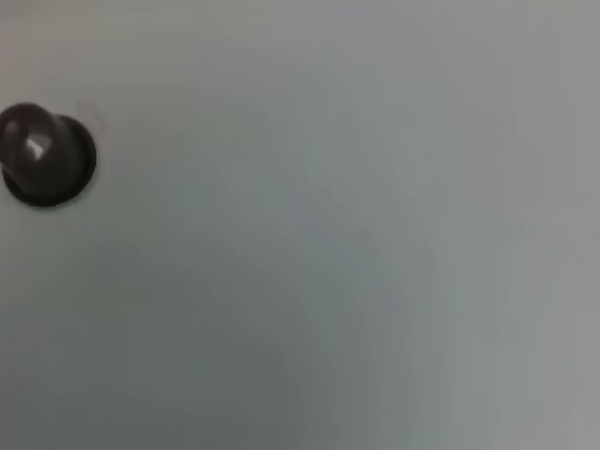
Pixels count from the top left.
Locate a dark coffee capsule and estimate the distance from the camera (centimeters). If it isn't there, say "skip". column 43, row 154, 36.8 centimeters
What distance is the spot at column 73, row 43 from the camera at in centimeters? ~41.0 centimeters
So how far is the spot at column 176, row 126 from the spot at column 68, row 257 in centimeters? ~6.4 centimeters
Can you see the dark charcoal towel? no
